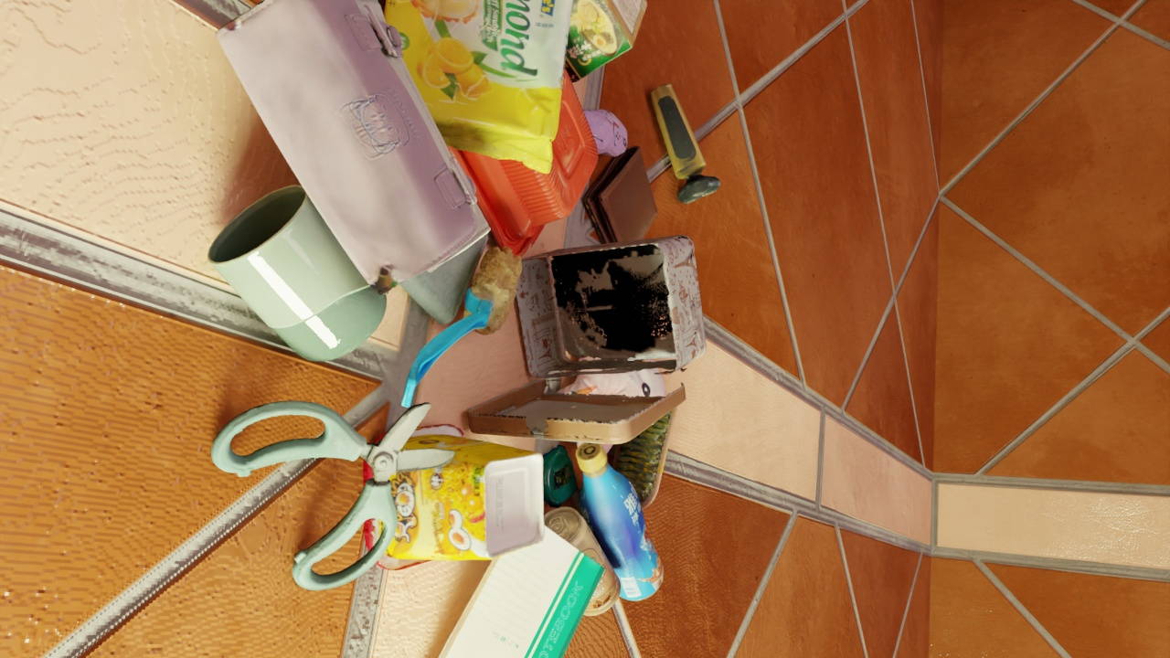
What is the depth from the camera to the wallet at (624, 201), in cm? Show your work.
Edges: (613, 158), (637, 241)
Physical size across the view ≈ 10.6 cm
Size in pixels = sqrt((637 - 613)^2 + (241 - 158)^2) = 86 px
Focal length ≈ 840 px
Distance = focal length * physical size / size in pixels = 840 * 10.6 / 86 = 103.5 cm
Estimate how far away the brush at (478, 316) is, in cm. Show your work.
Edges: (512, 252), (409, 407)
Physical size across the view ≈ 15.6 cm
Size in pixels = sqrt((512 - 409)^2 + (407 - 252)^2) = 186 px
Distance = focal length * physical size / size in pixels = 840 * 15.6 / 186 = 70.5 cm
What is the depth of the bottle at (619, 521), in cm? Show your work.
Edges: (582, 444), (650, 597)
Physical size across the view ≈ 18.5 cm
Size in pixels = sqrt((650 - 582)^2 + (597 - 444)^2) = 167 px
Distance = focal length * physical size / size in pixels = 840 * 18.5 / 167 = 93.1 cm
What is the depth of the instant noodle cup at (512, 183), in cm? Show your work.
Edges: (480, 209), (592, 132)
Physical size across the view ≈ 13.5 cm
Size in pixels = sqrt((592 - 480)^2 + (209 - 132)^2) = 136 px
Distance = focal length * physical size / size in pixels = 840 * 13.5 / 136 = 83.4 cm
